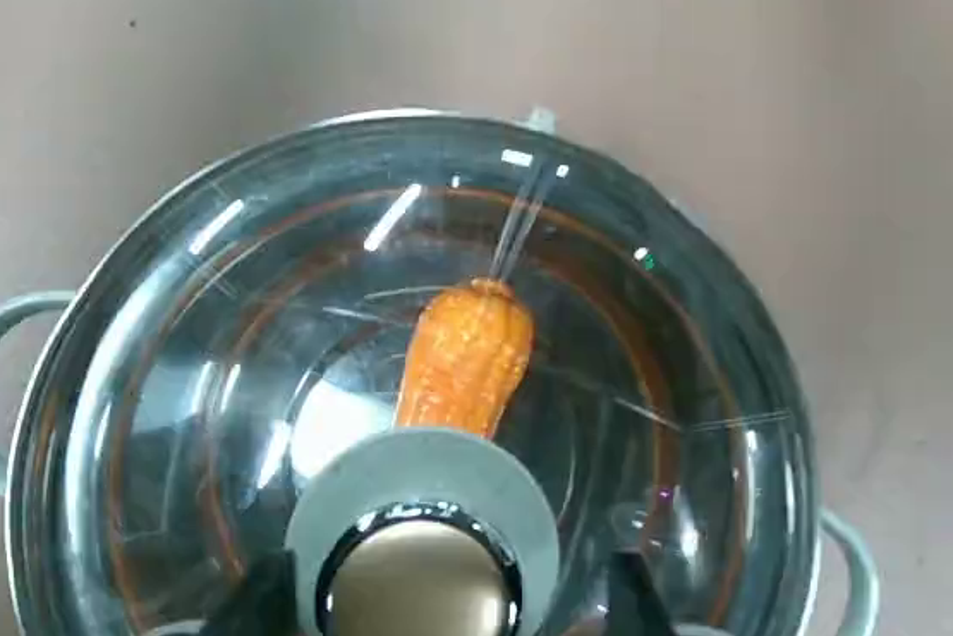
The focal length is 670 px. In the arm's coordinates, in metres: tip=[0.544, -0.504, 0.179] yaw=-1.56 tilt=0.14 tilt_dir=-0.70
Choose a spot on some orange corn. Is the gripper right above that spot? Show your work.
Orange corn: at (462, 360)
Where the gripper would land: (455, 576)
Gap right in the picture ≈ 0.005 m
Gap up in the picture ≈ 0.048 m
Picture right, in the arm's axes = (cos(yaw), sin(yaw)) = (cos(-1.56), sin(-1.56)) = (0.011, -1.000)
Picture up, in the arm's axes = (-sin(yaw), cos(yaw)) = (1.000, 0.011)
Move = gap right * picture right + gap up * picture up = 0.005 * (0.011, -1.000) + 0.048 * (1.000, 0.011) = (0.048, -0.004) m
Goal = tip + move = (0.544, -0.504) + (0.048, -0.004) = (0.592, -0.508) m
Length of the move = sqrt(0.048^2 + (-0.004)^2) = 0.048 m
Lined up (within 0.02 m)? 0.048 >= 0.02, so no
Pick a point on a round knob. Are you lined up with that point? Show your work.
Round knob: at (416, 600)
Where the gripper would land: (455, 576)
Gap right in the picture ≈ -0.009 m
Gap up in the picture ≈ 0.000 m
Picture right, in the arm's axes = (cos(yaw), sin(yaw)) = (cos(-1.56), sin(-1.56)) = (0.011, -1.000)
Picture up, in the arm's axes = (-sin(yaw), cos(yaw)) = (1.000, 0.011)
Move = gap right * picture right + gap up * picture up = -0.009 * (0.011, -1.000) + 0.000 * (1.000, 0.011) = (0.000, 0.009) m
Goal = tip + move = (0.544, -0.504) + (0.000, 0.009) = (0.544, -0.495) m
Length of the move = sqrt(0.000^2 + 0.009^2) = 0.009 m
Lined up (within 0.02 m)? 0.009 < 0.02, so yes
